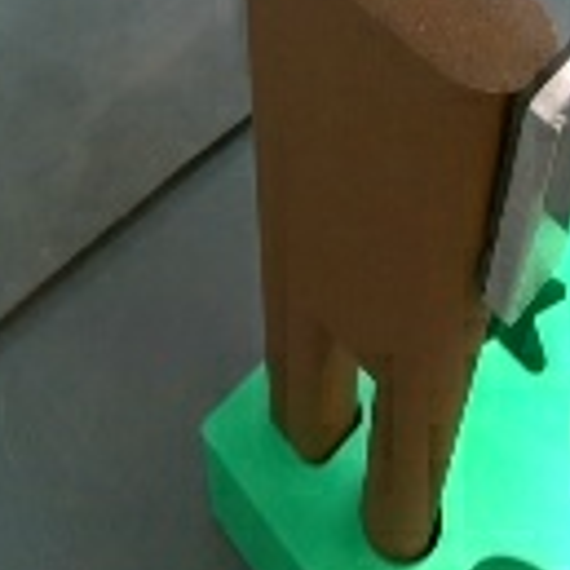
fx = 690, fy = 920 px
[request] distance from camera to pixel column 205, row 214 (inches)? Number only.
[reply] 13.8
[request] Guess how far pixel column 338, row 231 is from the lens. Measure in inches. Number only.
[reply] 6.0
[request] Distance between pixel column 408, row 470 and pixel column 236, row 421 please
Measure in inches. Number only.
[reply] 2.9
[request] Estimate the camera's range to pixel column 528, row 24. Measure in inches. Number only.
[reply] 4.4
